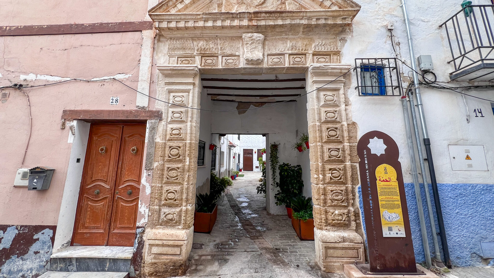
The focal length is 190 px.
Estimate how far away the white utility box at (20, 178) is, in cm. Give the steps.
Endpoints: (21, 168), (21, 186)
Actual span: about 26.7 cm
Apparent span = 186 - 168 = 18 px
Distance from the camera = focal length * actual span / apparent span = 190 * 26.7 / 18 = 281.8 cm
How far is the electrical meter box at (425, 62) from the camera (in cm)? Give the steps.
Endpoints: (417, 63), (432, 63)
Actual span: about 22.6 cm
Apparent span = 432 - 417 = 15 px
Distance from the camera = focal length * actual span / apparent span = 190 * 22.6 / 15 = 286.3 cm
